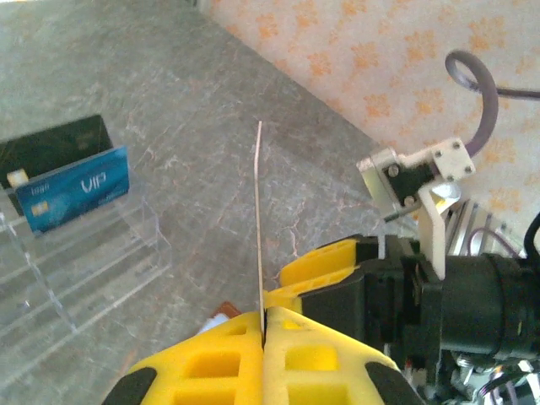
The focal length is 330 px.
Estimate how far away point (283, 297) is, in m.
0.199
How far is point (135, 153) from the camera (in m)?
0.403
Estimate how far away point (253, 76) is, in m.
0.610
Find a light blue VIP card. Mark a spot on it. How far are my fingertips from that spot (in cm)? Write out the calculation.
Where the fingertips would meet: at (270, 326), depth: about 9.4 cm
Light blue VIP card: at (59, 196), depth: about 25.2 cm
Forward = object depth - fingertip depth = 25.2 - 9.4 = 15.8 cm
Right of the fingertips: about -15.9 cm
Down from the fingertips: about -4.0 cm
Total distance = sqrt(forward^2 + right^2 + down^2) = sqrt(15.8^2 + (-15.9)^2 + (-4.0)^2) = 22.8 cm
